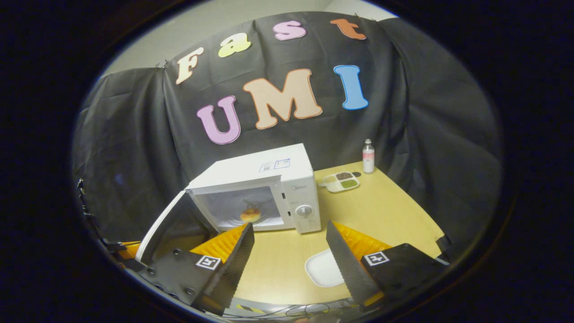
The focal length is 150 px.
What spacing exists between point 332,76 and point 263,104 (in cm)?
42.1

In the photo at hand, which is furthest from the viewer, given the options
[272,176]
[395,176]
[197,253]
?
[395,176]

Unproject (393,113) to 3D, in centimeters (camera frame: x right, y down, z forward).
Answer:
(65.5, -35.6, 64.7)

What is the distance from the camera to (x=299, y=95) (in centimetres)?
66.9

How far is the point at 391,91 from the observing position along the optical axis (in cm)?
58.2

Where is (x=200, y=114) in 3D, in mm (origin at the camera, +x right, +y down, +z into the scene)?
(-521, -340, 694)

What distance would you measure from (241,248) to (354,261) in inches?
3.37

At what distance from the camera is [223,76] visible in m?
0.620

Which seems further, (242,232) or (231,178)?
(231,178)

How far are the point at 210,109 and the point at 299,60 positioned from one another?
0.600 metres

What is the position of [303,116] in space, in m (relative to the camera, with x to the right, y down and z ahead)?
(0.086, -0.284, 0.716)

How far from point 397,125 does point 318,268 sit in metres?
0.929

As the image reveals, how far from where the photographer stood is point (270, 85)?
0.648 meters

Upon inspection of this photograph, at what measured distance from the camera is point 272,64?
59.8 centimetres

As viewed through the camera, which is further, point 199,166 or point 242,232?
point 199,166

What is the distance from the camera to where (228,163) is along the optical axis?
55.8 centimetres

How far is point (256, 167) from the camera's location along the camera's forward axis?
0.442m

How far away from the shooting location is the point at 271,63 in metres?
0.597

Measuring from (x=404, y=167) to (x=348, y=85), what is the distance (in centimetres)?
70.2

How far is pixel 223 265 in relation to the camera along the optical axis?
0.062m

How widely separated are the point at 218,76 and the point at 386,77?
1.003m

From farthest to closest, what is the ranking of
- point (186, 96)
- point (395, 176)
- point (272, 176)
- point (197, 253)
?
point (395, 176) → point (186, 96) → point (272, 176) → point (197, 253)

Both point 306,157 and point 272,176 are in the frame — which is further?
point 306,157
